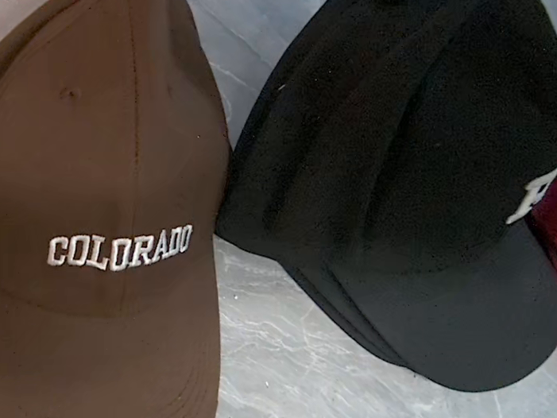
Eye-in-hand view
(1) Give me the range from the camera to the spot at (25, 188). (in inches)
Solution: 8.7
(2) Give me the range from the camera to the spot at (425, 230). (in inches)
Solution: 13.6
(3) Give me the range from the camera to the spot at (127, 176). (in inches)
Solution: 8.8
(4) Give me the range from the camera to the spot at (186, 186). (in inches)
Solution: 10.1
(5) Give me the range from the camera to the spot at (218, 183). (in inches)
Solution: 11.6
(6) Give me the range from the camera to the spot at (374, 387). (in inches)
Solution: 14.5
